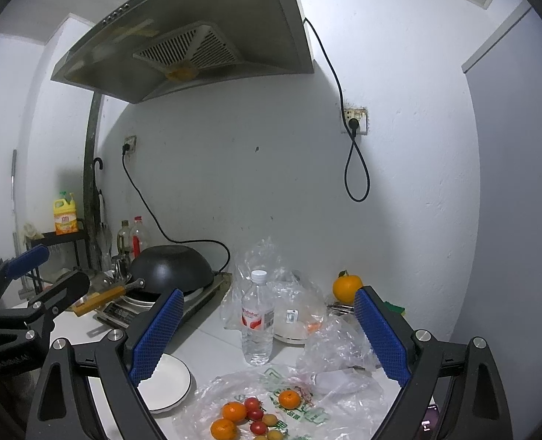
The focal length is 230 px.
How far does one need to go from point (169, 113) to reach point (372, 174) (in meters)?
0.87

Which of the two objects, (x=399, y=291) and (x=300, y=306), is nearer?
(x=300, y=306)

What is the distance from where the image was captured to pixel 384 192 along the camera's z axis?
673 millimetres

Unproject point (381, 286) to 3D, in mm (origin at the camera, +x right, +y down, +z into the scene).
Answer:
(384, 231, 699)

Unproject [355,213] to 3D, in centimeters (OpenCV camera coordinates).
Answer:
(27.7, -2.1, 70.5)

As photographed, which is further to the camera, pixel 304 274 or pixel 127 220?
pixel 127 220

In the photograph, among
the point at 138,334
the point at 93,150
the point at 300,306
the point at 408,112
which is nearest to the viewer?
the point at 138,334

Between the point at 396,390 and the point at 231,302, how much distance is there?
471 mm

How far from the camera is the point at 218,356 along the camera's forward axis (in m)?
0.47

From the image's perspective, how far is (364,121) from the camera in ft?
2.17

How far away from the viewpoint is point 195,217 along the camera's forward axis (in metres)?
0.86

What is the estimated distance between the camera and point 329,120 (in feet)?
2.29

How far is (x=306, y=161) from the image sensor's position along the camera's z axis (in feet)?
2.40

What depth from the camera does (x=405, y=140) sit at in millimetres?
633

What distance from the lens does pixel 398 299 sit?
0.68 meters

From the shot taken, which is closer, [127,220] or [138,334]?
[138,334]

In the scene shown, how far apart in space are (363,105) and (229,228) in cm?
65.6

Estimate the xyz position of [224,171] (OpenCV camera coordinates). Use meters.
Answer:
(-0.169, -0.178, 0.811)

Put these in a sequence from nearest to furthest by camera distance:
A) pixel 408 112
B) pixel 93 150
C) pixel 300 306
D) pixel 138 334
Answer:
pixel 138 334
pixel 300 306
pixel 408 112
pixel 93 150

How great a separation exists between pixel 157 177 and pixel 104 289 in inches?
20.83

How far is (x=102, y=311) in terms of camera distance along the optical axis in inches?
18.45

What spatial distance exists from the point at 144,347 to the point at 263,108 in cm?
82.0

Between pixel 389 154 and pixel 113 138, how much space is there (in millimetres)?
1313
